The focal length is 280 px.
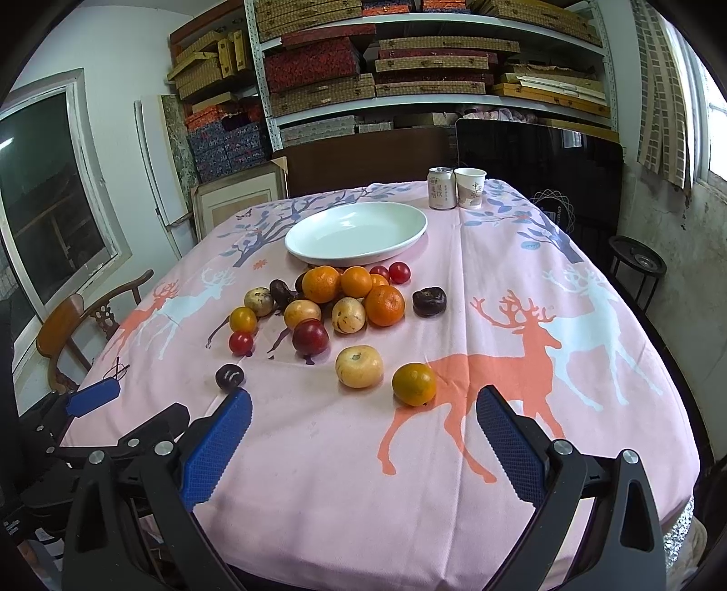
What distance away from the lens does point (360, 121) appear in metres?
1.220

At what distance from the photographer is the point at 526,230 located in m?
0.435

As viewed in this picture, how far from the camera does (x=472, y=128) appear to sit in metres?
0.992

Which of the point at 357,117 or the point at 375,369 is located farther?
the point at 357,117

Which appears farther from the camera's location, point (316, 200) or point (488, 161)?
point (488, 161)

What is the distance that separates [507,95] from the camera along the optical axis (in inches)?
34.89

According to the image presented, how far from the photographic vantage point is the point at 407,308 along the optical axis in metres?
0.344

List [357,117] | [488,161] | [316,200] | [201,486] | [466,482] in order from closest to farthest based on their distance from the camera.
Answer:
[201,486] < [466,482] < [316,200] < [488,161] < [357,117]

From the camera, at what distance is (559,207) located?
109.1 centimetres

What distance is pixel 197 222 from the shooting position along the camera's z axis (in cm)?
141.9

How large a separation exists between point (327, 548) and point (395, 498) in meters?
0.063

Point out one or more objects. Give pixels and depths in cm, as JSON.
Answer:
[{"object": "small orange", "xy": [413, 383], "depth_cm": 22.3}]

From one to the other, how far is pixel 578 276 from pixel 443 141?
1.106 metres

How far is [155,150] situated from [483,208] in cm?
166.6

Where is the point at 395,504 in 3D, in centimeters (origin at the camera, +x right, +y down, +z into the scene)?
(2.2, 13.8, 16.4)

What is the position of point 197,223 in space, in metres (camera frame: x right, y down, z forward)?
(-1.016, -0.527, 1.421)

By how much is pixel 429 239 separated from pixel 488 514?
43.0 cm

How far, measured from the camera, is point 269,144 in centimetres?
130.1
